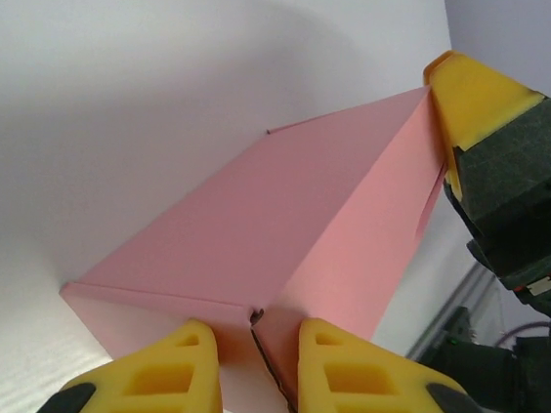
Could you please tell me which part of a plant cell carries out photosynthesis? The chloroplast
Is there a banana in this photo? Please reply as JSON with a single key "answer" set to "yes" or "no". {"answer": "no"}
How far off is pixel (519, 59) from whoever took this picture? I need it in centimetres. 56.4 cm from the camera.
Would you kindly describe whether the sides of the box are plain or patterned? The sides of the box are plain, with no printed pattern.
Identify the one closer to the camera: pixel (17, 72) or pixel (478, 222). Pixel (17, 72) is closer.
does the camera sit more than 18 cm from the paper box near (281, 220)
Reply YES or NO. NO
what is distance of pixel (507, 235) to the camera
I need it in centimetres. The camera is 17.3 cm from pixel (507, 235).
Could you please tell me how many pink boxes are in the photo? There is one pink box.
